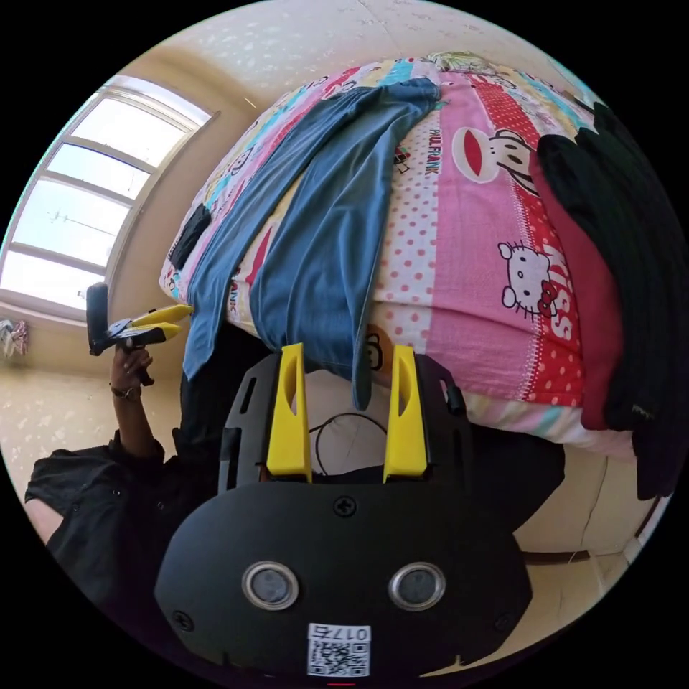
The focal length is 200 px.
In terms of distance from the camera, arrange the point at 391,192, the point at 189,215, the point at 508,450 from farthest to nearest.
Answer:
the point at 189,215 → the point at 391,192 → the point at 508,450

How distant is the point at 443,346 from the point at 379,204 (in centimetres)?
20.4

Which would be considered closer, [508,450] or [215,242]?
[508,450]

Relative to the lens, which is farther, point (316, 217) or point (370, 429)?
point (370, 429)

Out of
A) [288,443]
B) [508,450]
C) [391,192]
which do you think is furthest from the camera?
[391,192]

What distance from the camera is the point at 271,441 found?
0.216ft

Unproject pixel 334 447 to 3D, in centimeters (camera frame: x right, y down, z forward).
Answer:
(-5.5, 44.2, 86.9)

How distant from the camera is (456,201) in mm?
189

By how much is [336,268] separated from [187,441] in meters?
0.455

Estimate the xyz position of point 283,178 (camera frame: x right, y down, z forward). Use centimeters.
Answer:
(-13.9, -38.3, 33.6)

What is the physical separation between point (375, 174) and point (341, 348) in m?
0.274

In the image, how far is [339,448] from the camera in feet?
2.816

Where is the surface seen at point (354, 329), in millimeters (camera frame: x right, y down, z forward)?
(10, -23, 213)

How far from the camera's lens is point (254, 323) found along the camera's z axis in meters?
0.317

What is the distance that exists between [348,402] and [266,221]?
76.3 cm

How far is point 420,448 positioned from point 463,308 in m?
0.157

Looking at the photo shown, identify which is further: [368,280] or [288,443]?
[368,280]

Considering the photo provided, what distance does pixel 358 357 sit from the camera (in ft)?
0.693

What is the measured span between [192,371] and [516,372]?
1.841 ft

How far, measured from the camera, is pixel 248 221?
0.357m

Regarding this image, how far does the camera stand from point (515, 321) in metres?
0.148

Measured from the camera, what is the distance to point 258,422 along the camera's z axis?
71mm

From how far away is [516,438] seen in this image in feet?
0.562
